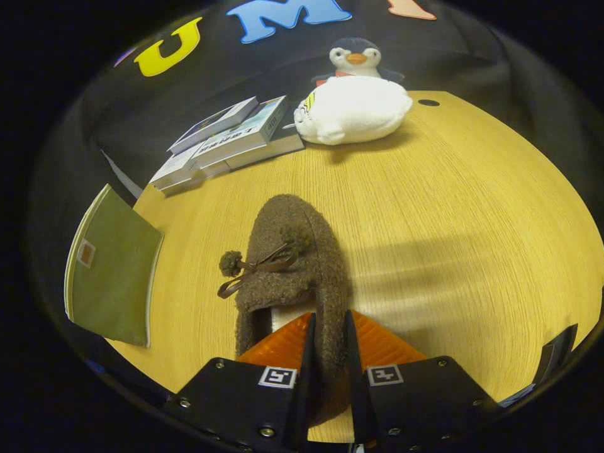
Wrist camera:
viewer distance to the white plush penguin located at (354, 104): 21.7cm
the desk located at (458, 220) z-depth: 15.8cm
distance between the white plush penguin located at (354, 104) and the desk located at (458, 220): 21.2cm
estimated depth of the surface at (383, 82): 19.7cm
